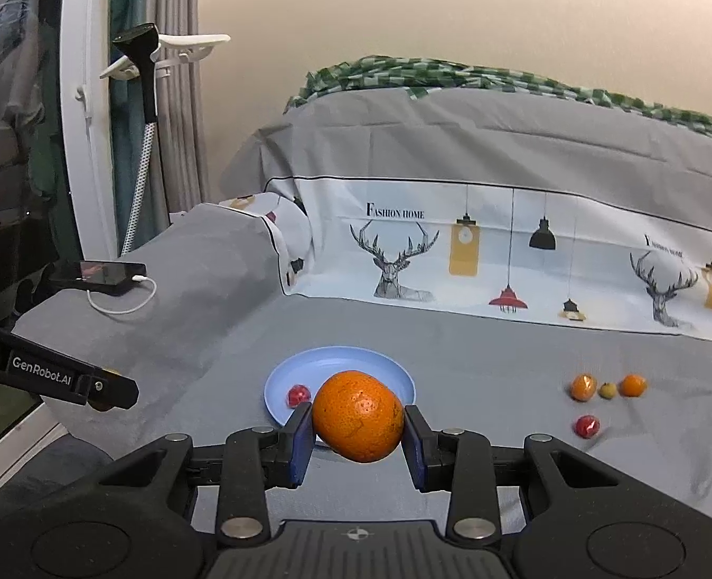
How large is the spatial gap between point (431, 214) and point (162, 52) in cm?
79.2

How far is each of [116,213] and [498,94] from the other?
3.672ft

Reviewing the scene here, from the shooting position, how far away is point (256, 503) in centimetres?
6.2

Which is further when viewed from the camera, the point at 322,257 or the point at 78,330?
the point at 322,257

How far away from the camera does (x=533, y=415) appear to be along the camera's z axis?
48.9 centimetres

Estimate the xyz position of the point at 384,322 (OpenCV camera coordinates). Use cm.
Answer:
(5.3, 6.1, 73.1)

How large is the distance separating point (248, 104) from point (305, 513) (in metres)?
1.139

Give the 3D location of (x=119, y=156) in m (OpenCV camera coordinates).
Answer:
(-0.714, -0.417, 1.001)

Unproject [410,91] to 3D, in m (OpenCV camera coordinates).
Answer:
(0.123, -0.459, 0.830)

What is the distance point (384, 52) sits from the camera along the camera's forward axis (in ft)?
3.036

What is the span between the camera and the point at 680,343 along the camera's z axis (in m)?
0.604

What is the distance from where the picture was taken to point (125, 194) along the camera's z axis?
1032 mm

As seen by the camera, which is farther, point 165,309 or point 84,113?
point 84,113

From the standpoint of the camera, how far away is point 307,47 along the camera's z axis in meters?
0.984

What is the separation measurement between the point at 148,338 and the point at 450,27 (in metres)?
0.981

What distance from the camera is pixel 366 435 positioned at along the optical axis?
119 mm

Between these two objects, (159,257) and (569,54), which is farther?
(569,54)

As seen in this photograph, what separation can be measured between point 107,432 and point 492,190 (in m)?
0.807

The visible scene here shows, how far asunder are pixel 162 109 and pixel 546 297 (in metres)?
1.040

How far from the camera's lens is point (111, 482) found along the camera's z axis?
6.6 centimetres

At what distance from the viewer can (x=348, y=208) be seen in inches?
35.07

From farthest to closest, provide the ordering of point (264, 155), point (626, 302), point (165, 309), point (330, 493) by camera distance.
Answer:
point (264, 155), point (626, 302), point (165, 309), point (330, 493)

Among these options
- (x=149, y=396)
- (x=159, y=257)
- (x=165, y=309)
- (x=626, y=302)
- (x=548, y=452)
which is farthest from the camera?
(x=626, y=302)
